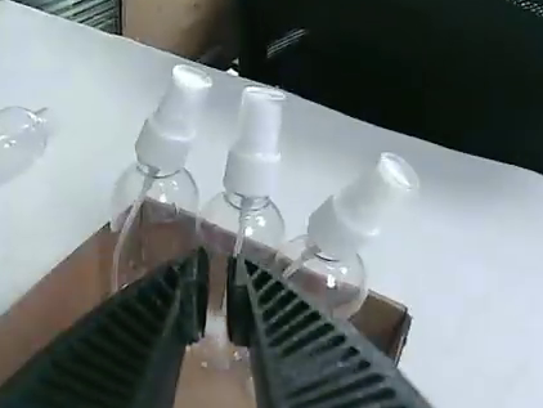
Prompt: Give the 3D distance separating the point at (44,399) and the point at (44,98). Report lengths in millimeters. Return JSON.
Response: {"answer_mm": 433}

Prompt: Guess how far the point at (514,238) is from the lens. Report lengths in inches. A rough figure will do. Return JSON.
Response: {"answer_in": 16}

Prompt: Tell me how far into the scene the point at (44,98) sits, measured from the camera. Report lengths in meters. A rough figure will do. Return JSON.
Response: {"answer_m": 0.47}

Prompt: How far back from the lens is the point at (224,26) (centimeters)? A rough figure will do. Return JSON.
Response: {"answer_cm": 156}

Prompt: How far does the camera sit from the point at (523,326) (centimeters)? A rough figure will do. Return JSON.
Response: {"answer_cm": 36}

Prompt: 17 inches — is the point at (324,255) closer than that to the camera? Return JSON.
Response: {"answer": true}

